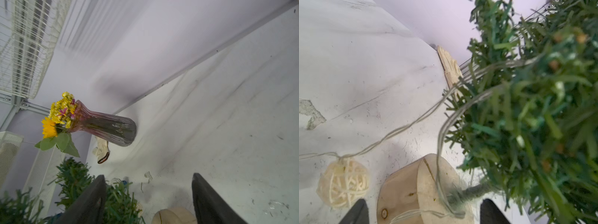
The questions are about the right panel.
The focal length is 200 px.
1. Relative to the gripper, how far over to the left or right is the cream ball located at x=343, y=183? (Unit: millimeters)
53 mm to the left
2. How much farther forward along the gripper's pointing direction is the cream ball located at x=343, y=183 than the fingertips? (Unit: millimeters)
approximately 25 mm
